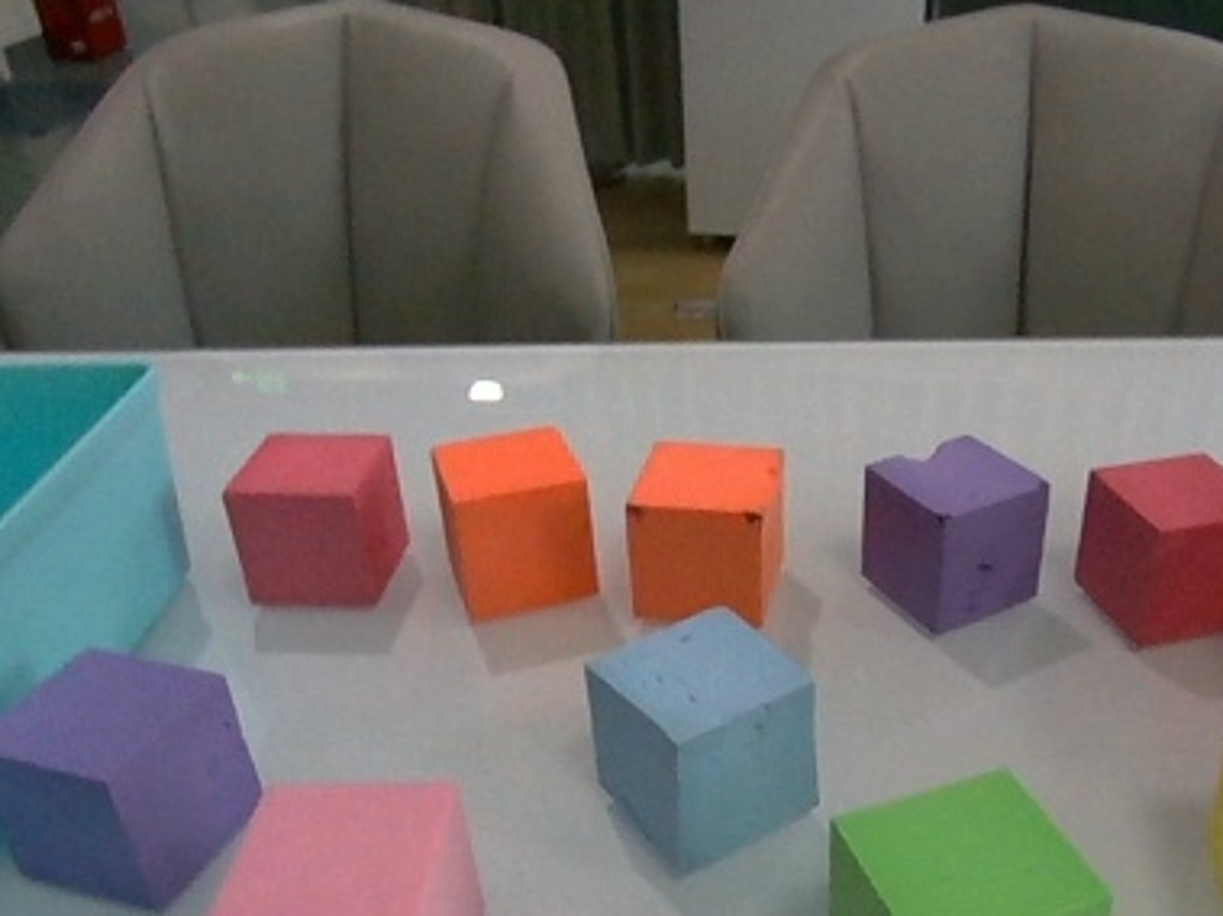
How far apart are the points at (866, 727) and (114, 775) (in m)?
0.279
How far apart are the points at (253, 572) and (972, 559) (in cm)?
32.7
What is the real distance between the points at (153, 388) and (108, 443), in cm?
3.6
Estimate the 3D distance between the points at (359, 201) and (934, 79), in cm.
46.2
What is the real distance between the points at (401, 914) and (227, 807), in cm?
11.3
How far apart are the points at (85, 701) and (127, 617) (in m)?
0.143
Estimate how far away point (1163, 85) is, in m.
1.010
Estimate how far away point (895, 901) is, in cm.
35.8
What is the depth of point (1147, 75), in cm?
105.0
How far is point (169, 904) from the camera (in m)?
0.423
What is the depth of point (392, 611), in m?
0.585
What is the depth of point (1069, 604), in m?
0.583
